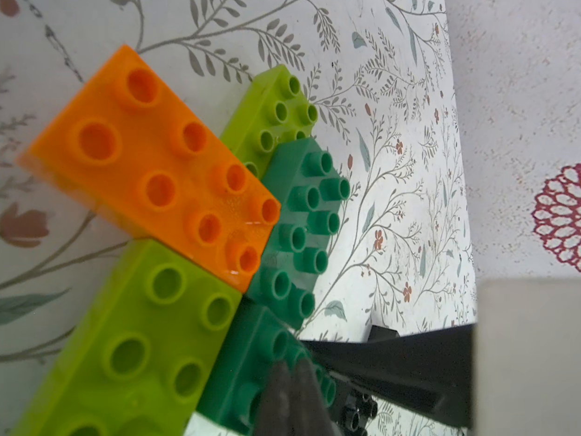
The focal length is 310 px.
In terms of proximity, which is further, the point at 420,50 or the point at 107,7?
the point at 420,50

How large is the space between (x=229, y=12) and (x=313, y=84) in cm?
6.5

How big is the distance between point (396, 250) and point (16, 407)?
25.3 centimetres

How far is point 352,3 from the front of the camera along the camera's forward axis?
0.22 meters

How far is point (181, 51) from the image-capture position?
0.389 feet

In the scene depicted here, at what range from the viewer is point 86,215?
0.09 meters

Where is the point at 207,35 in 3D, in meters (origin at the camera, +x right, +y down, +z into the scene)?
(-0.035, -0.072, 0.127)

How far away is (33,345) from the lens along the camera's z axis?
86 mm

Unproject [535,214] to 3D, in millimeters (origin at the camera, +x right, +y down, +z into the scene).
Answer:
(385, -6, 484)

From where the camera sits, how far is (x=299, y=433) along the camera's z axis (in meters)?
0.07

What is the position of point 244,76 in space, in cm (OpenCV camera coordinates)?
(-2.2, -6.3, 14.3)

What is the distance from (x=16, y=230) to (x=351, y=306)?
0.18 m

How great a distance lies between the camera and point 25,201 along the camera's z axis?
0.08 metres

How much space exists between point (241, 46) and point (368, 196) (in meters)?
0.14

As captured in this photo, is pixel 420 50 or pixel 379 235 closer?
pixel 379 235

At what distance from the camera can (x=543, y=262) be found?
0.50m

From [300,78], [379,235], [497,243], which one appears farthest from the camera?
[497,243]

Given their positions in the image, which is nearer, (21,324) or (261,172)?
(21,324)

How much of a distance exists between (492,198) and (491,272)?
0.13m

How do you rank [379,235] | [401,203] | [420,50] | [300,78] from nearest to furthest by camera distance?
[300,78]
[379,235]
[401,203]
[420,50]

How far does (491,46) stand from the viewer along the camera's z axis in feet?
1.46

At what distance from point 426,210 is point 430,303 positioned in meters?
0.09

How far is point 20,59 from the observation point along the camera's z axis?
8.3cm
